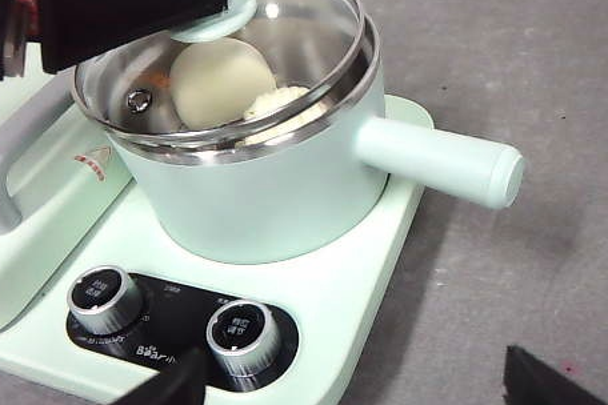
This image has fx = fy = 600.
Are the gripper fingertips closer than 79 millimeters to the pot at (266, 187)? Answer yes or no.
no
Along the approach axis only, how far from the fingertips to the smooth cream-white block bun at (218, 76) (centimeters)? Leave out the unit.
26.0
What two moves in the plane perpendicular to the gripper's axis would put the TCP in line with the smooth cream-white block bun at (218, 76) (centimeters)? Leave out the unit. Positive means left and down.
+8.0, -2.5
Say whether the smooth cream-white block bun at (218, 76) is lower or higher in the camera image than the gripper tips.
higher
